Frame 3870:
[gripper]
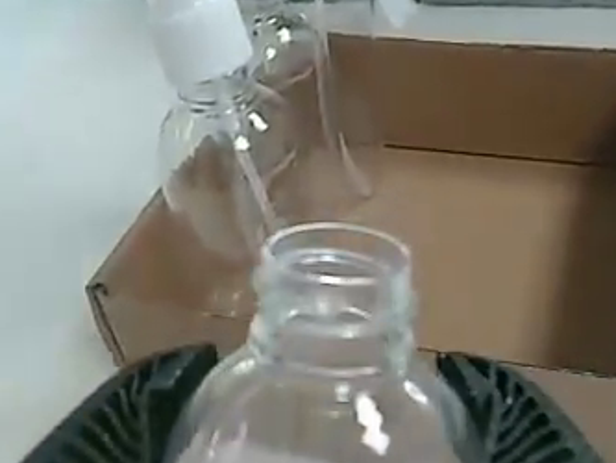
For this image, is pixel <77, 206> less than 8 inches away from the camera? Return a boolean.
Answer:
False
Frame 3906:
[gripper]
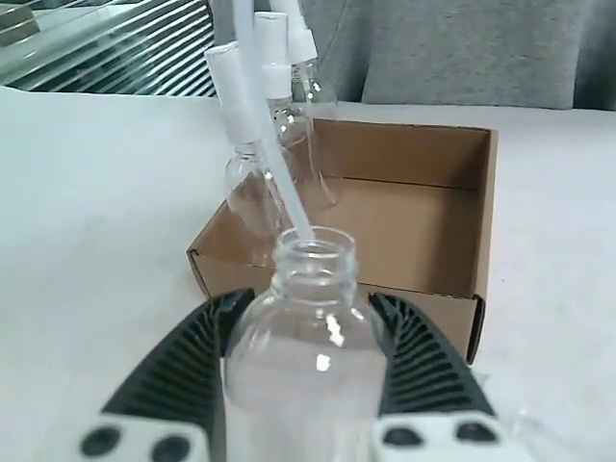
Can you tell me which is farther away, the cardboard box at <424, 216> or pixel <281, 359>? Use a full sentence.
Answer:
Between the cardboard box at <424, 216> and pixel <281, 359>, the more distant from the lens is the cardboard box at <424, 216>.
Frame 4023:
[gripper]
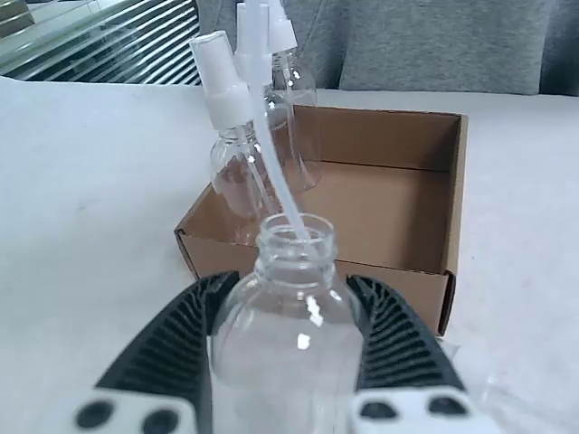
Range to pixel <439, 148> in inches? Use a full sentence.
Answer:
The image puts pixel <439, 148> at a depth of 12.4 inches.
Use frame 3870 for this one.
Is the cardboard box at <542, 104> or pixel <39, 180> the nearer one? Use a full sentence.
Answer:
Out of the cardboard box at <542, 104> and pixel <39, 180>, closest to the camera is the cardboard box at <542, 104>.
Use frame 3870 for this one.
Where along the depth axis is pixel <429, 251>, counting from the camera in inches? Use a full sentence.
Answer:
Looking through the camera, pixel <429, 251> is about 12.2 inches away.
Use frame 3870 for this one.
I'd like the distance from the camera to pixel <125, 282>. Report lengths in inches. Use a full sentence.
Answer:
The distance from the camera to pixel <125, 282> is 10.1 inches.
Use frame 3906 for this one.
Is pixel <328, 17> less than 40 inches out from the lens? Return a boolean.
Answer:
True
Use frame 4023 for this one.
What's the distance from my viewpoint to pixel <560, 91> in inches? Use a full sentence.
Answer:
The image puts pixel <560, 91> at a depth of 15.8 inches.
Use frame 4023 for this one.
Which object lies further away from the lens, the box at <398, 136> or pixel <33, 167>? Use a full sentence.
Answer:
Checking the box at <398, 136> against pixel <33, 167>, the farther from the camera turns out to be pixel <33, 167>.
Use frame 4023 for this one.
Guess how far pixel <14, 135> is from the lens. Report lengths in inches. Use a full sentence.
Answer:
The distance from the camera to pixel <14, 135> is 18.2 inches.
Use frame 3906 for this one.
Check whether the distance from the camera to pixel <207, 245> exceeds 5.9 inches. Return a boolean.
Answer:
True
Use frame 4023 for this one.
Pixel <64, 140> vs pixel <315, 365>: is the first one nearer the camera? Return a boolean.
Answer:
False
